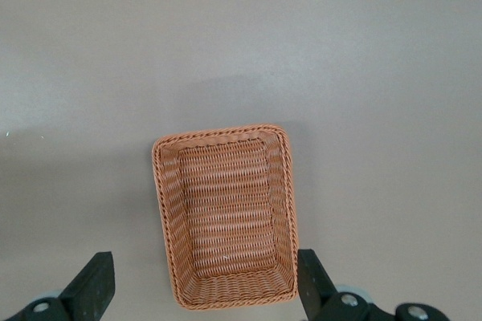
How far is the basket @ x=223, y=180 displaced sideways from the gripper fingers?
right by 0.9 cm

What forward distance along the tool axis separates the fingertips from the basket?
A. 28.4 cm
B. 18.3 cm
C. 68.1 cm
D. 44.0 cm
D

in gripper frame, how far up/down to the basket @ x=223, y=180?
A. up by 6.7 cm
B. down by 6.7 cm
B

